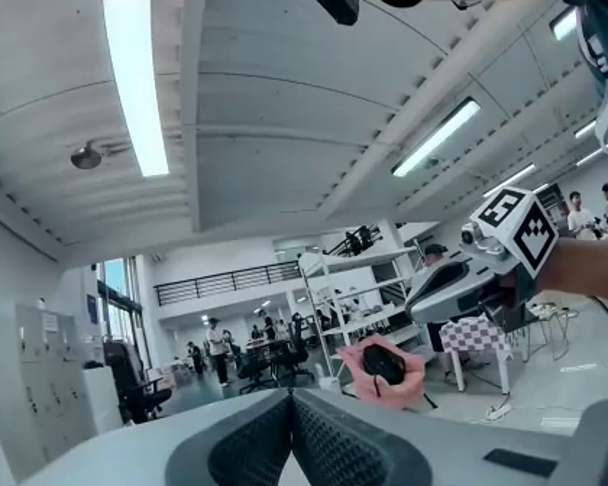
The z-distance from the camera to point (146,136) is 4.2ft.
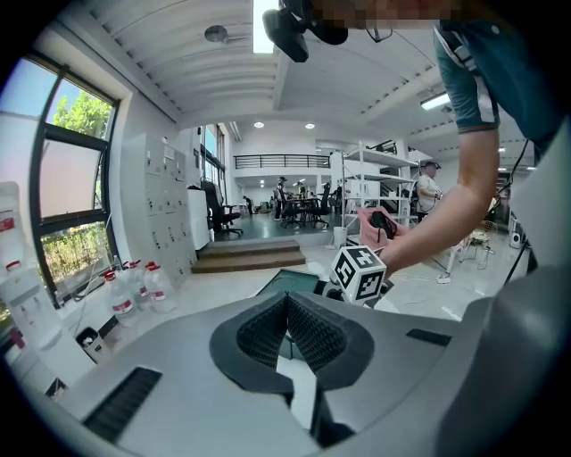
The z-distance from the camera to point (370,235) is 6.8ft.
